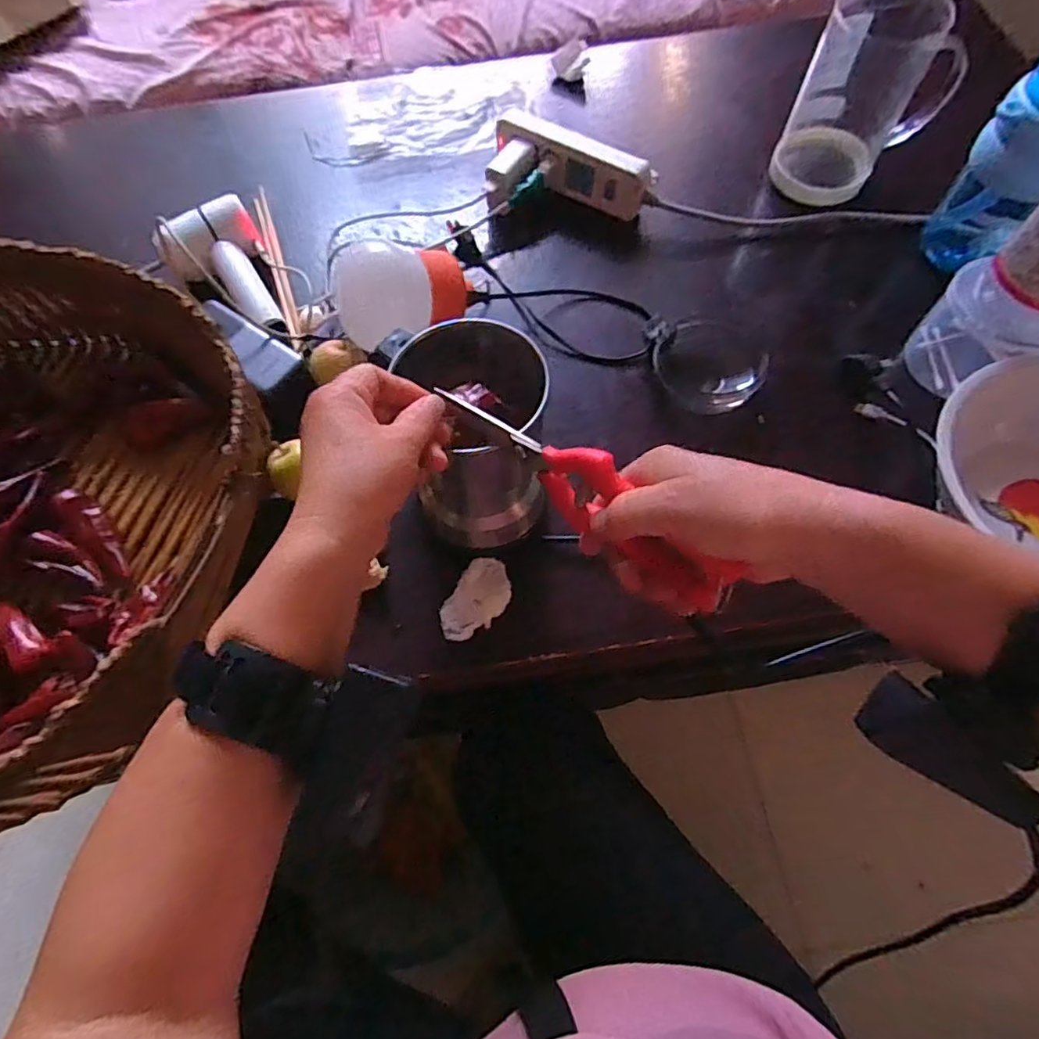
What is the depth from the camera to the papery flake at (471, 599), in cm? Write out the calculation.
Edge pixels: (500, 560), (447, 641)
Real size across the line of sight ≈ 7.9 cm
Size in pixels = √((500 - 447)² + (641 - 560)²) = 97 px
Focal length ≈ 590 px
Depth = focal length · real size / size in pixels = 590 · 7.9 / 97 = 48.1 cm
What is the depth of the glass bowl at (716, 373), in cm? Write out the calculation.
Edge pixels: (651, 366), (767, 366)
Real size across the line of sight ≈ 11.0 cm
Size in pixels = 767 - 651 = 116 px
Depth = focal length · real size / size in pixels = 590 · 11.0 / 116 = 55.9 cm
